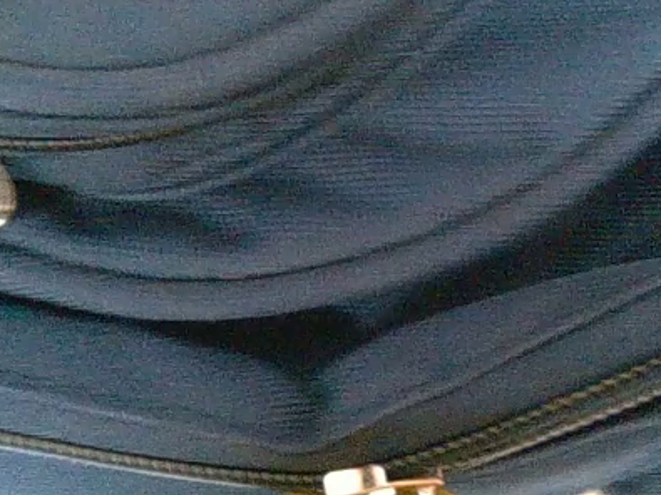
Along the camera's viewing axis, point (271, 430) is nine centimetres out.
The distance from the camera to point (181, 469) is nine centimetres.
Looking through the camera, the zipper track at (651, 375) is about eight centimetres away.
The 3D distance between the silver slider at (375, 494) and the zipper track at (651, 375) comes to four centimetres.
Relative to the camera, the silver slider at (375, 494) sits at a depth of eight centimetres.
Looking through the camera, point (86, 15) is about seven centimetres away.
